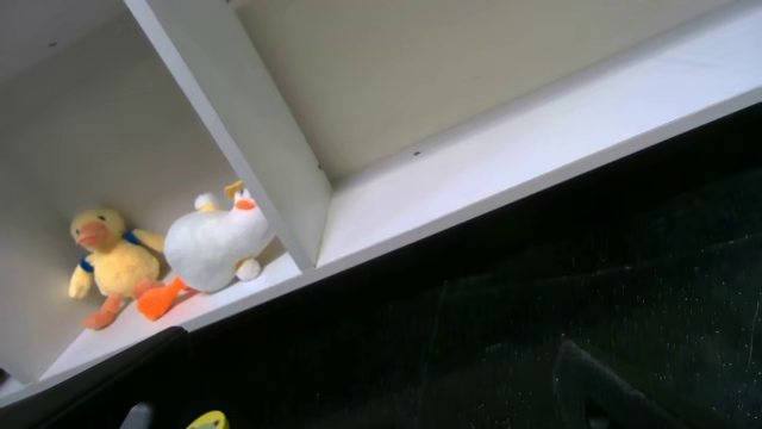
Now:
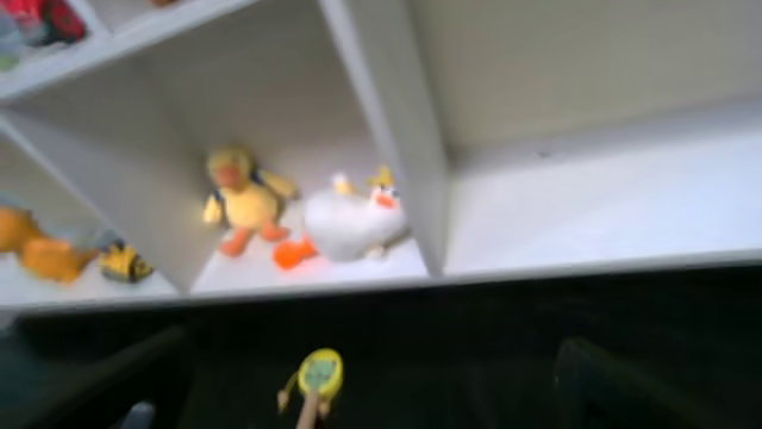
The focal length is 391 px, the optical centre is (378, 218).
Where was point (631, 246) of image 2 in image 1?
[493, 184]
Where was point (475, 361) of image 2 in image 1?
[379, 368]
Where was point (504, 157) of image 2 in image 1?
[382, 166]
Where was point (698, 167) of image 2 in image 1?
[542, 119]
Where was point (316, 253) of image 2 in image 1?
[189, 291]
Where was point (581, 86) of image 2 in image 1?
[433, 88]
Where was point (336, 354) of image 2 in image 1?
[219, 414]
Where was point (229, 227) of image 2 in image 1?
[102, 300]
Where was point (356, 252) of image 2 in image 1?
[229, 274]
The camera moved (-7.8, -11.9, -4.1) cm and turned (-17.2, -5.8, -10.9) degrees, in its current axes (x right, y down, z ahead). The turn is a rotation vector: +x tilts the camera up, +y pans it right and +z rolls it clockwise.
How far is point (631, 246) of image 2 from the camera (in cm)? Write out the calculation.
In image 1: (493, 184)
Lens distortion: small
Without the rotation = (493, 184) rotated by (17.2, 5.8, 10.9) degrees = (564, 85)
Parallax in y = 85 - 246 = -161 px
Pixels from centre = 85 - 218 = -133 px
Depth = (focal length * move down - pixels from centre * move ahead) / parallax = (391 * (-11.9) - (-133) * (-4.1)) / (-161) = (-4652.9 - 545.3) / (-161) = -5198.2 / (-161) = 32.3 cm
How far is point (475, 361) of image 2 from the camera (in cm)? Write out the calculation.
In image 1: (379, 368)
Lens distortion: small
Without the rotation = (379, 368) rotated by (17.2, 5.8, 10.9) degrees = (402, 246)
Parallax in y = 246 - 361 = -115 px
Pixels from centre = 246 - 218 = 28 px
Depth = (focal length * move down - pixels from centre * move ahead) / parallax = (391 * (-11.9) - 28 * (-4.1)) / (-115) = (-4652.9 - (-114.8)) / (-115) = -4538.1 / (-115) = 39.5 cm
